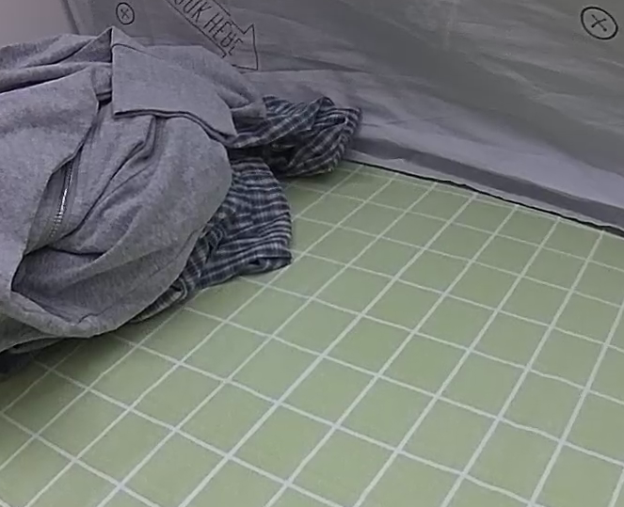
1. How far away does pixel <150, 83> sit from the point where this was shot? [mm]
around 496 millimetres
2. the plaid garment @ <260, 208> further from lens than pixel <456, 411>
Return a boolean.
true
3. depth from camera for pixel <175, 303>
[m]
around 0.482 metres
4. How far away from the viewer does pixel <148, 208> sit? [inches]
around 16.8 inches
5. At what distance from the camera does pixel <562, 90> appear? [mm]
around 524 millimetres
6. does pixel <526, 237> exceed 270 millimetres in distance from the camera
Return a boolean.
true
